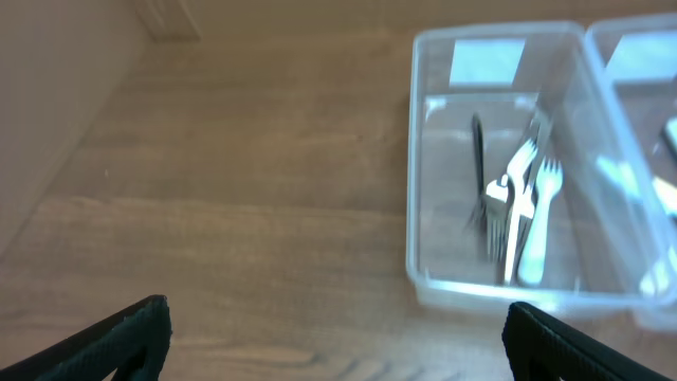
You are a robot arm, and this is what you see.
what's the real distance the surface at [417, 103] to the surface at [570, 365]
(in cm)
~35.3 cm

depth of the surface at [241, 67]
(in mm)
~607 mm

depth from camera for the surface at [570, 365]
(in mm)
~69 mm

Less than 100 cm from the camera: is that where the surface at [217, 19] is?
yep

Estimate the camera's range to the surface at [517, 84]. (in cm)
~45.1 cm

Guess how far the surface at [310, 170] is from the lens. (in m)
~0.457 m

